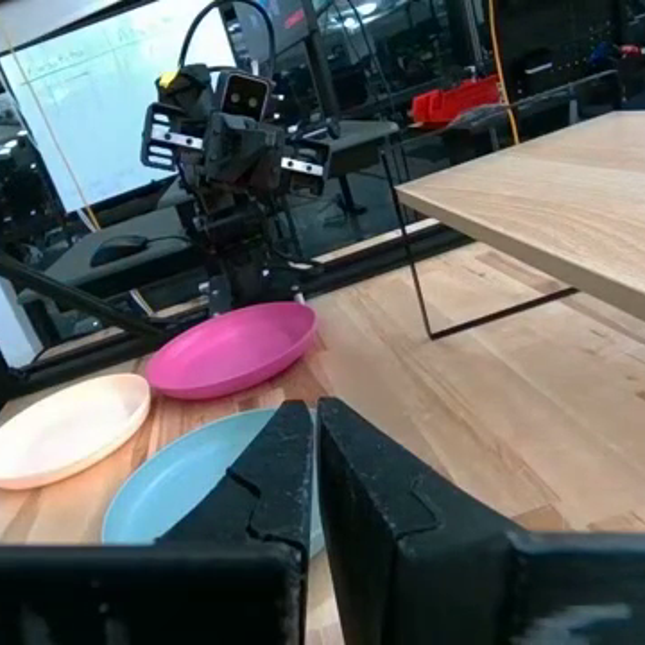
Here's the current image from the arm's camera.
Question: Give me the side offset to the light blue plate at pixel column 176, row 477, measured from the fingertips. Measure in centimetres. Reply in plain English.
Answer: Probably 7.5 cm left.

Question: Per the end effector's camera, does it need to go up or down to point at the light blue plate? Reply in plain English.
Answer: I'd say down.

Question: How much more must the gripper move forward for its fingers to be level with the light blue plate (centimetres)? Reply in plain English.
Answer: Looks like 28.7 cm.

